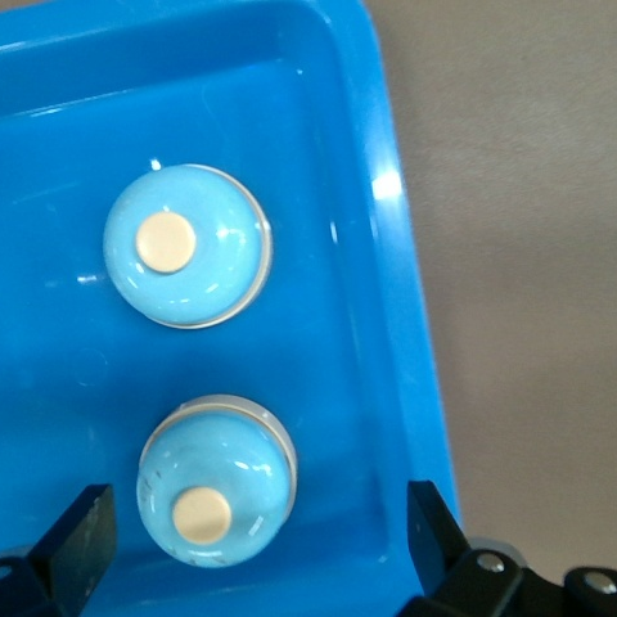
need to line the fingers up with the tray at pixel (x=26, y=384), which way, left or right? The answer is left.
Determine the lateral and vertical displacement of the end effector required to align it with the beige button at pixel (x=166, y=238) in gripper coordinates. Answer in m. Move 0.032 m to the left and 0.083 m up.
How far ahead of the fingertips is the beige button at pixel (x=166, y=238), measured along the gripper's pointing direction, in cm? Still 1.3 cm.
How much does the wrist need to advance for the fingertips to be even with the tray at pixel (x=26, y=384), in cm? Approx. 5.4 cm.
